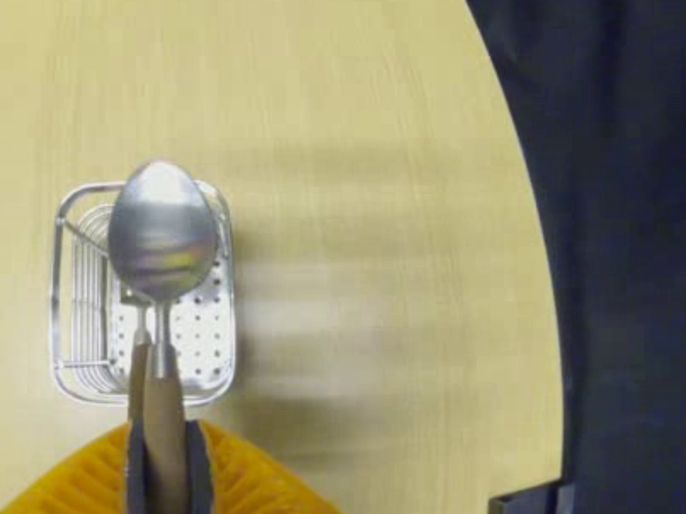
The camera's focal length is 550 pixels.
Does the point at x=354, y=199 fall at a range of less than 160 mm from the camera? Write 1 for yes and 0 for no.
0

Camera distance of the point at x=51, y=451? Answer in a sentence.
The camera sees the point at x=51, y=451 at a depth of 270 mm.

Tell me how far it is between the point at x=51, y=451 and the point at x=354, y=199. Answer in a sentence.
The point at x=51, y=451 and the point at x=354, y=199 sit about 253 mm from each other.

So how far is the point at x=305, y=182 from the point at x=431, y=385? Answer in a sentence.
A straight line from the point at x=305, y=182 to the point at x=431, y=385 would be 162 mm long.

does the camera sit more than 700 mm from the point at x=489, y=205
Write 1 for yes and 0 for no.
0

